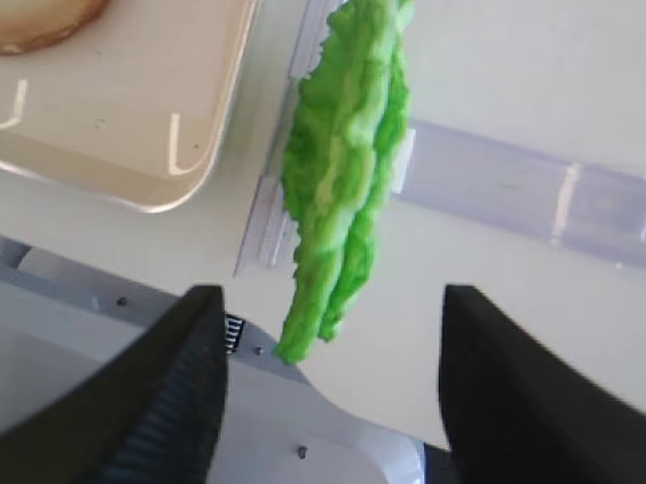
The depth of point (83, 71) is 11.3 inches.
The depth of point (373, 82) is 6.0 inches.
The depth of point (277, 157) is 11.0 inches.
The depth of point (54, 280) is 25.7 inches.
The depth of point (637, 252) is 10.2 inches.
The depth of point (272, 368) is 22.9 inches.
